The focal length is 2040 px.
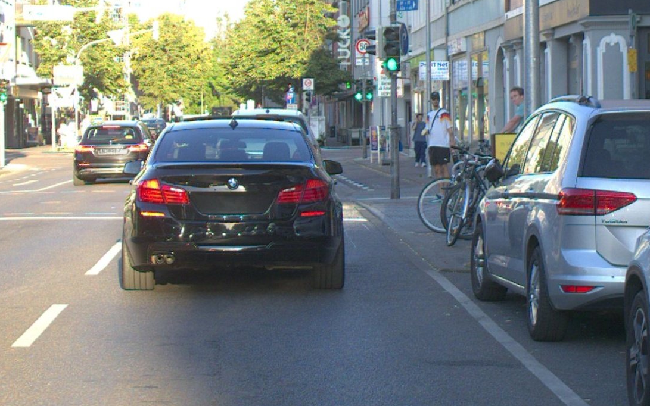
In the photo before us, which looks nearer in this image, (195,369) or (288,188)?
(195,369)

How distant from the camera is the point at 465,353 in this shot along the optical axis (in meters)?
13.2

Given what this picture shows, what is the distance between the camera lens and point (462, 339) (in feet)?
45.6

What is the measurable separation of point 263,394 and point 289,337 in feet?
9.66

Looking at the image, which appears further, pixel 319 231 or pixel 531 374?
pixel 319 231

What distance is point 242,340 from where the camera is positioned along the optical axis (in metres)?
13.8

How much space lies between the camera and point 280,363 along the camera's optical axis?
12.6m

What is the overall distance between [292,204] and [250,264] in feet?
2.01

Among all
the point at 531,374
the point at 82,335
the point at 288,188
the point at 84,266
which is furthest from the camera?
the point at 84,266

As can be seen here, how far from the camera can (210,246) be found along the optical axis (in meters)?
16.2

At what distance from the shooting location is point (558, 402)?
11008mm

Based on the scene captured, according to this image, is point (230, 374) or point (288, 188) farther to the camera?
point (288, 188)

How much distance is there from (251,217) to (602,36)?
25920mm

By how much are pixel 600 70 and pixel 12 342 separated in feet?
94.3

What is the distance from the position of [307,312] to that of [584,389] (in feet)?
14.2

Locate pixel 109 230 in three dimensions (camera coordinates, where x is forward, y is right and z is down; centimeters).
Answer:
(2651, -280, 35)

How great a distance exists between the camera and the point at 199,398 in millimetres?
11086

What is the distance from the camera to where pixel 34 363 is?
12.5 m

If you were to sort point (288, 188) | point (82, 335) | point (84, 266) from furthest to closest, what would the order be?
point (84, 266) → point (288, 188) → point (82, 335)

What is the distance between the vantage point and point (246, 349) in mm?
13480

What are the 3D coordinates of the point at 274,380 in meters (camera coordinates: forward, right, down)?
(11.71, -0.29, 1.01)

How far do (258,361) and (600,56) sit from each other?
29.3 meters

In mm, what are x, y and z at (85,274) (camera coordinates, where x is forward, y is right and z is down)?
(19117, -2244, 662)
